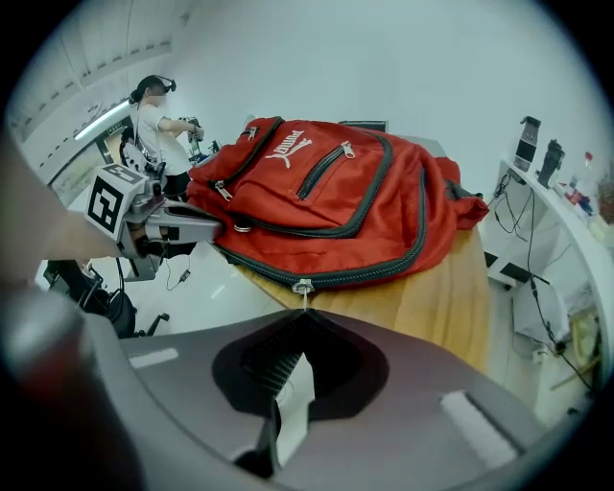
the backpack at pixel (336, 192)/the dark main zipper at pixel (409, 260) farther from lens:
the backpack
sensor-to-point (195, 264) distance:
1.37m
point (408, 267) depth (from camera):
0.11m
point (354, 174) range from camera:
0.16m
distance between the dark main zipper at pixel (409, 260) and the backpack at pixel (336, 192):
0.10m
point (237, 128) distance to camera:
1.19m
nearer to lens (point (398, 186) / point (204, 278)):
point (398, 186)
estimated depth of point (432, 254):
0.12m
